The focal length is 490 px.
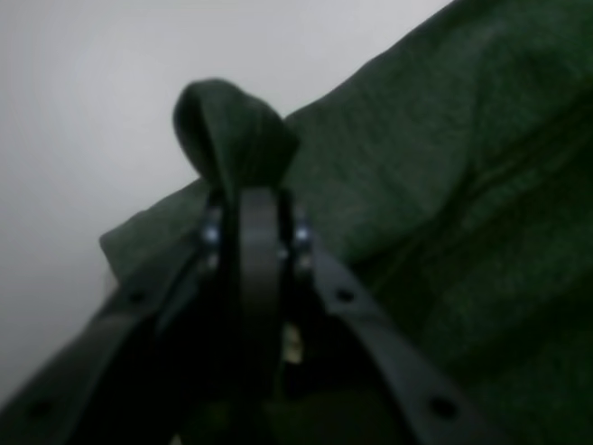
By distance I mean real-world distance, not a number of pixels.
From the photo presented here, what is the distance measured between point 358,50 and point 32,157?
13.6 centimetres

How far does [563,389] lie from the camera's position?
0.165 meters

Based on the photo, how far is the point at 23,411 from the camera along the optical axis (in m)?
0.058

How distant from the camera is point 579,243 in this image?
16.5 cm

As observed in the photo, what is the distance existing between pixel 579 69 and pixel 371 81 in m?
0.060

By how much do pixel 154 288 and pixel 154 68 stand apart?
0.422ft

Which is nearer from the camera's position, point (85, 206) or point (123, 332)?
point (123, 332)

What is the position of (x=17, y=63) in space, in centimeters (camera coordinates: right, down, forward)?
(-11.4, -6.5, 19.3)

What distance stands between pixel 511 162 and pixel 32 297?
189 millimetres

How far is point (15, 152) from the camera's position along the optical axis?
19.5cm

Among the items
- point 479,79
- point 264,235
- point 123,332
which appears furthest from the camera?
point 479,79

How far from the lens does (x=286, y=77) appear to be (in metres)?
0.185

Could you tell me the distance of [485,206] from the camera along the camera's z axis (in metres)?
0.163

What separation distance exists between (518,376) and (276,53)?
5.52 inches

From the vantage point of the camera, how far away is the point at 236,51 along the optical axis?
0.612ft

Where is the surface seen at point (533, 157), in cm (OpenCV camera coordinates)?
(7.4, -2.0, 16.4)

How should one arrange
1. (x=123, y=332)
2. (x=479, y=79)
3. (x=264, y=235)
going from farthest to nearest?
1. (x=479, y=79)
2. (x=264, y=235)
3. (x=123, y=332)

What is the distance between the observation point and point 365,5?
0.182 metres

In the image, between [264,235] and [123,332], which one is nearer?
[123,332]

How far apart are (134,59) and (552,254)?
0.541ft

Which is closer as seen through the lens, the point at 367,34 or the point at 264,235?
the point at 264,235

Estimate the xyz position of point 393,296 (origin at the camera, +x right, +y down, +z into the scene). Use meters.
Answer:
(0.031, 0.024, 0.163)

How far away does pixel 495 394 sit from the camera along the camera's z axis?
166mm
